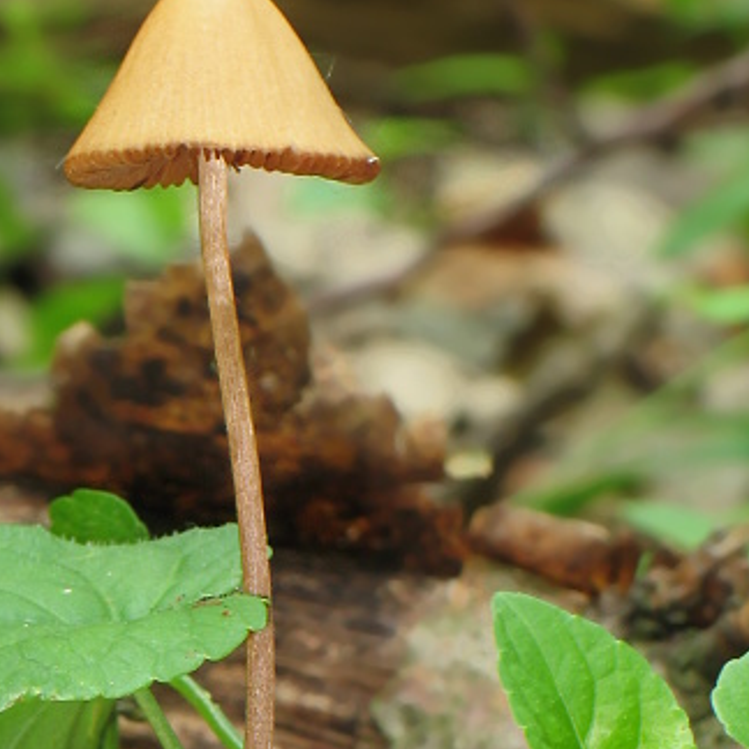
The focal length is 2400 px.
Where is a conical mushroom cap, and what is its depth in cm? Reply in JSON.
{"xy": [216, 95], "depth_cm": 19.8}
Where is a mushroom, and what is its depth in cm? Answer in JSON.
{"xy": [202, 135], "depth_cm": 19.6}
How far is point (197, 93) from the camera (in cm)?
19.8
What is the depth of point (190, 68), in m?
0.199
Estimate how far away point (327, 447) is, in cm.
27.6
